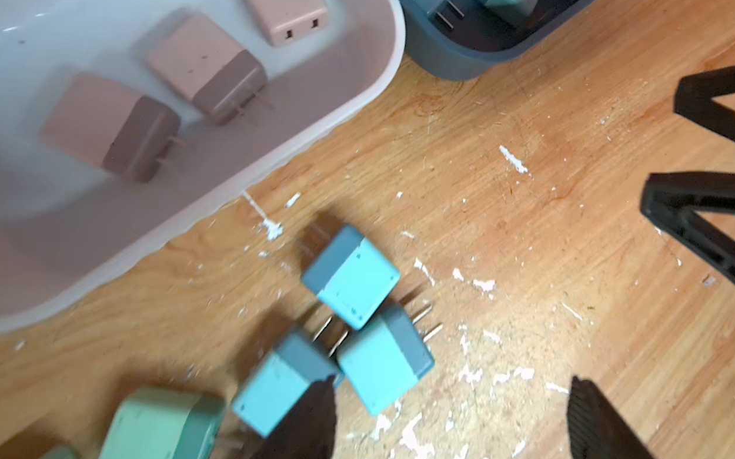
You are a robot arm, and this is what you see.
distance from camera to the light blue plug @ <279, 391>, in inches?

It's 9.3 in away.

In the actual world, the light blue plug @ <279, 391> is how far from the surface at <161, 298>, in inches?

Estimated: 3.3 in.

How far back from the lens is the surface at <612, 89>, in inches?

I'd say 11.6 in.

